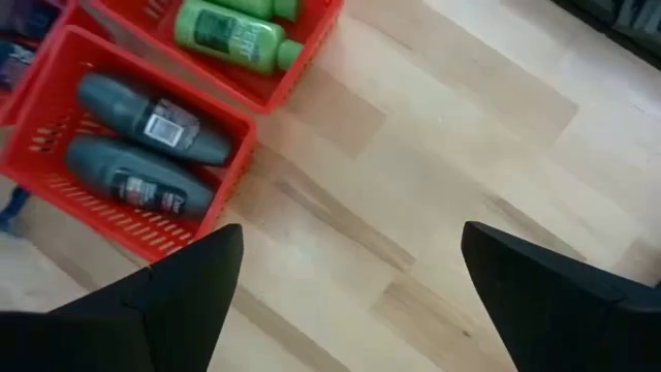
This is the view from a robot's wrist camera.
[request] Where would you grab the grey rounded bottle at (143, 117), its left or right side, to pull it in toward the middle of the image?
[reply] right
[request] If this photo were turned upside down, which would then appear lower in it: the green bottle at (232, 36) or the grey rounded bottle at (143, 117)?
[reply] the green bottle
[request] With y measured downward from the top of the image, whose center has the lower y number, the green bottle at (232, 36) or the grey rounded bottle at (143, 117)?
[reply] the green bottle
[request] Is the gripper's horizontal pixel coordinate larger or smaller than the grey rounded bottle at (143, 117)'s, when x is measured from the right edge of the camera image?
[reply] smaller
